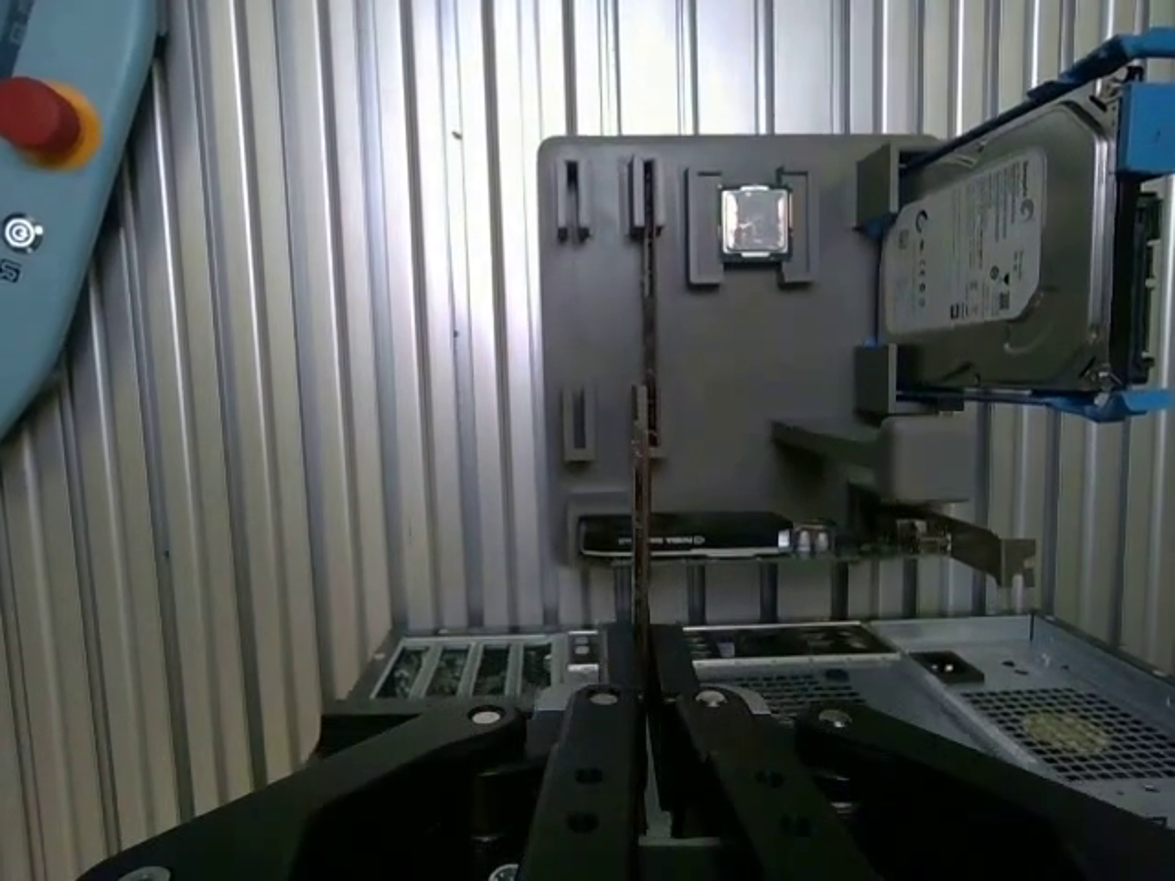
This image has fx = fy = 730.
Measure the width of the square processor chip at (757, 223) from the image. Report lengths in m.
about 0.032 m
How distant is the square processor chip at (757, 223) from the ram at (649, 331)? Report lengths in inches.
about 2.9 in
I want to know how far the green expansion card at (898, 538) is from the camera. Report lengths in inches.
about 12.5 in
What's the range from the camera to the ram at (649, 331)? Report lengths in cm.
about 36.2 cm
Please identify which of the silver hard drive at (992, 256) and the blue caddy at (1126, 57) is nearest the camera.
the blue caddy
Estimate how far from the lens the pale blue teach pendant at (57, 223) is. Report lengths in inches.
about 12.6 in
